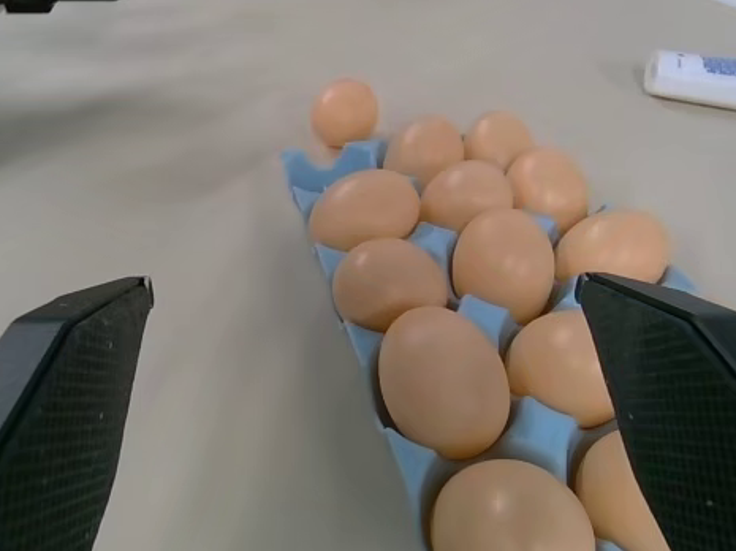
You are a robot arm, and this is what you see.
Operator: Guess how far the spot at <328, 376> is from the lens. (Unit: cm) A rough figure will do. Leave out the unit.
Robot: 26
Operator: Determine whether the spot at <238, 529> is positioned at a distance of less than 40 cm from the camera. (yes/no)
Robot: Yes
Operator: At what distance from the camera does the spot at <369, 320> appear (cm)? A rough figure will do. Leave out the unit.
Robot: 24
